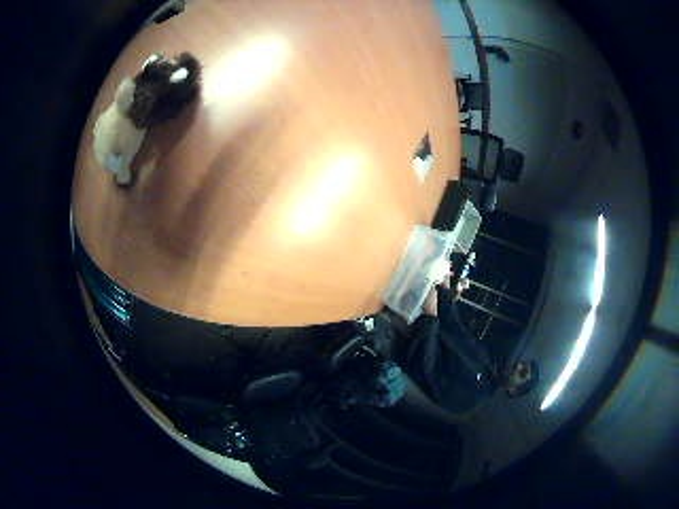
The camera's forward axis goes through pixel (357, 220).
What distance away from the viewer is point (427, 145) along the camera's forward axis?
22.90 inches

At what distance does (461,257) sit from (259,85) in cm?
153.8

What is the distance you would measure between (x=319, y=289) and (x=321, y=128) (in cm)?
35.3

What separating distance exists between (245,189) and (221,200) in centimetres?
3.6

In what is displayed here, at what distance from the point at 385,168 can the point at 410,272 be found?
489mm

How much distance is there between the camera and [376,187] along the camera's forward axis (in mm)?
415

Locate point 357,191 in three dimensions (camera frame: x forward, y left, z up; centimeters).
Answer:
(36.3, -0.1, 5.7)

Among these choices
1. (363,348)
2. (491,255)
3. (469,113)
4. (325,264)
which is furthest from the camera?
(491,255)

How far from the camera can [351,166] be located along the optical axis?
324 millimetres

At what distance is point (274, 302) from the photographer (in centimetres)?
27.5

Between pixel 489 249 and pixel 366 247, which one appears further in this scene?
pixel 489 249

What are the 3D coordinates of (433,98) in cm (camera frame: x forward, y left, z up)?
(52.8, -32.4, 50.0)

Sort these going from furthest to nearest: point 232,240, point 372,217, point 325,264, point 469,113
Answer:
point 469,113
point 372,217
point 325,264
point 232,240

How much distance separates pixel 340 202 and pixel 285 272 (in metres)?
0.180

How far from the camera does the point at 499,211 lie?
3.193 metres

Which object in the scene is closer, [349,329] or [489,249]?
[349,329]

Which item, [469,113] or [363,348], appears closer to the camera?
[363,348]

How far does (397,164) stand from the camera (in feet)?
1.501

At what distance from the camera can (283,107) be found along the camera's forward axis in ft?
0.612

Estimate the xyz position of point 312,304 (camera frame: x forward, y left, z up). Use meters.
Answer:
(0.363, 0.113, -0.223)

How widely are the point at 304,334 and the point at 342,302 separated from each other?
1514mm

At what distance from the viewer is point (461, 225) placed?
113.1 centimetres

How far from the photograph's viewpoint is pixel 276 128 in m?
0.193
